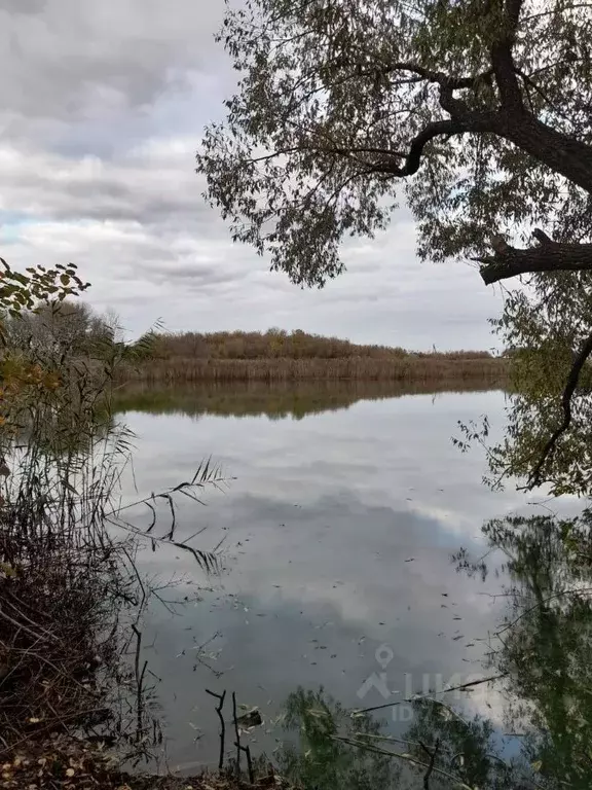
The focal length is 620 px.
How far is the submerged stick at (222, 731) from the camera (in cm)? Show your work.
Opposite edges: (207, 688), (221, 773)
Actual span ≈ 40.1 cm
Apparent span = √((221 - 207)² + (773 - 688)²) = 86 px
Depth = focal length · actual span / apparent span = 620 · 40.1 / 86 = 289.1 cm
